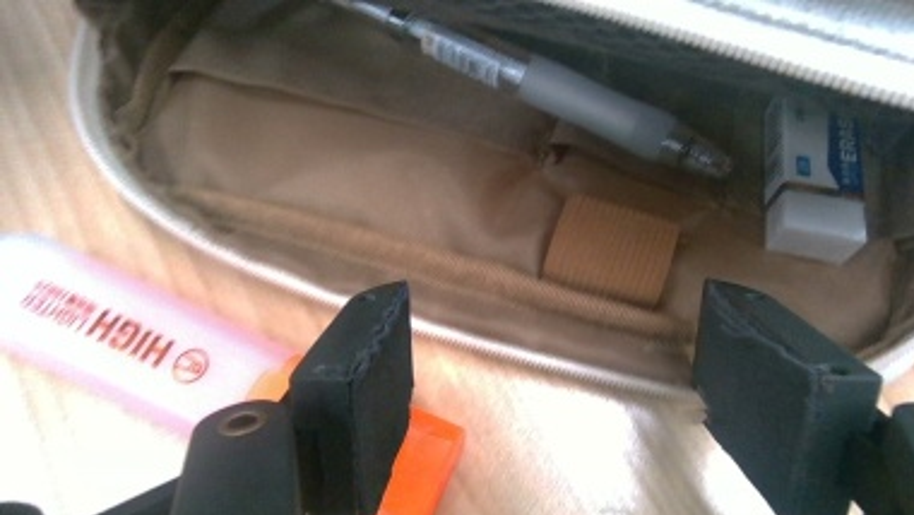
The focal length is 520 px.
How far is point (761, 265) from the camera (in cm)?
11.8
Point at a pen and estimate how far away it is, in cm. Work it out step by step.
Pixel: (636, 126)
Edges: (522, 99), (541, 58)
Apparent size = sqrt((541 - 522)**2 + (99 - 58)**2) = 45 px
Physical size ~ 1.1 cm
Distance from the camera = focal length * physical size / apparent size = 520 * 1.1 / 45 = 12.7 cm
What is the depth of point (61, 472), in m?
0.112
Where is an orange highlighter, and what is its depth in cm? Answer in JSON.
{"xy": [99, 328], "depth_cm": 11.2}
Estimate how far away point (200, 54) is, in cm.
14.8
